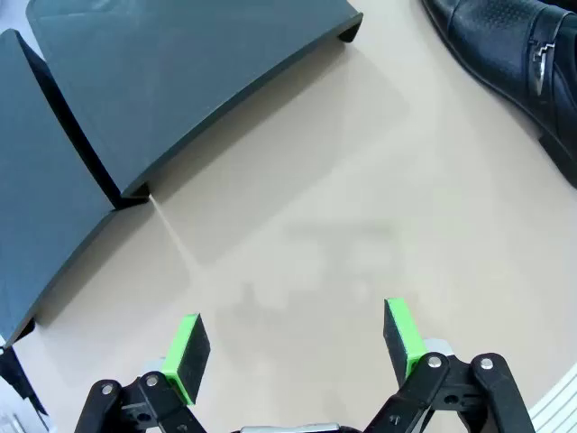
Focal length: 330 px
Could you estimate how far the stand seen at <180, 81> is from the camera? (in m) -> 0.198 metres
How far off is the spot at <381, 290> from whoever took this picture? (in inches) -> 9.3 inches
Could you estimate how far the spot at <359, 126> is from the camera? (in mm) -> 248 millimetres
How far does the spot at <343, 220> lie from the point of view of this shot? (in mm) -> 244 millimetres
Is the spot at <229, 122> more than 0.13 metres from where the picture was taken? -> yes
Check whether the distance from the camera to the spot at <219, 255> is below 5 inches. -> no
